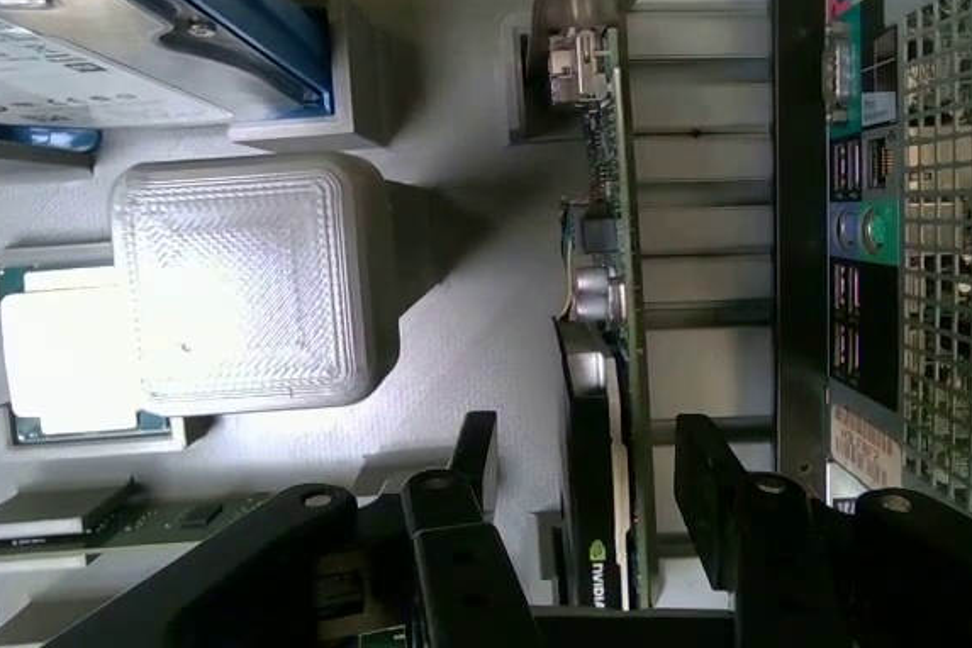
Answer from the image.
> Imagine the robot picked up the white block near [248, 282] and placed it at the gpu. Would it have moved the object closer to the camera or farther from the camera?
farther
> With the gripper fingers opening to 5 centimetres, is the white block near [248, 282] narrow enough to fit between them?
Yes.
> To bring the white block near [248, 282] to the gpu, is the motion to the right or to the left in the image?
right
